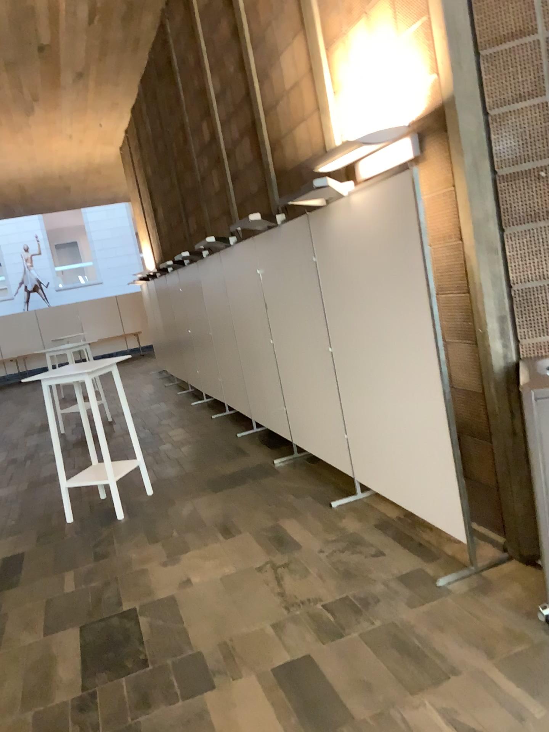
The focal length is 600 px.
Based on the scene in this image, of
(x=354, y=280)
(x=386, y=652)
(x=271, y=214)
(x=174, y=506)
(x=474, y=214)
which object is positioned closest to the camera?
(x=386, y=652)

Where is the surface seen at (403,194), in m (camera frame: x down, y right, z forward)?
(-0.79, 0.63, 2.92)

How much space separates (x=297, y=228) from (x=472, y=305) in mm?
1494

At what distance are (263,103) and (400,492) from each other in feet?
10.2

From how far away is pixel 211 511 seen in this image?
437 centimetres

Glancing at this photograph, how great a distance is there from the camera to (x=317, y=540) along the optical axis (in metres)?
3.58

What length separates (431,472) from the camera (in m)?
3.09

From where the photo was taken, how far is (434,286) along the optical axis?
3061 millimetres

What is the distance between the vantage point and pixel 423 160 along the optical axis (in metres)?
2.96

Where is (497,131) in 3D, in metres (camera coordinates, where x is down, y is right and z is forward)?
(-0.99, 0.98, 2.65)

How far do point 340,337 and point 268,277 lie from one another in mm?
1208

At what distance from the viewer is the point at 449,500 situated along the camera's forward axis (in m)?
2.99

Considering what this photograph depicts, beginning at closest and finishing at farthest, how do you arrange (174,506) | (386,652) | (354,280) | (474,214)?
1. (386,652)
2. (474,214)
3. (354,280)
4. (174,506)

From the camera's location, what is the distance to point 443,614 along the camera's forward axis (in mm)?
2633

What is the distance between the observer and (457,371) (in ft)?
10.2

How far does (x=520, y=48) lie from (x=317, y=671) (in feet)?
8.88

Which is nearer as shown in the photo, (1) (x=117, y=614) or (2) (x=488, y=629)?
(2) (x=488, y=629)

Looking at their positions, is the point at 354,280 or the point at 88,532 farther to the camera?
the point at 88,532

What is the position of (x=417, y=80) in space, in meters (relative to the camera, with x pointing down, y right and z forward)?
(-1.33, 0.69, 2.89)

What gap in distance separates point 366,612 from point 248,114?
3909mm

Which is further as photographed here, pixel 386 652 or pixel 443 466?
pixel 443 466

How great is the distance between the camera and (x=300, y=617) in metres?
2.81

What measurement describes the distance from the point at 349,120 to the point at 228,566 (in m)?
2.66
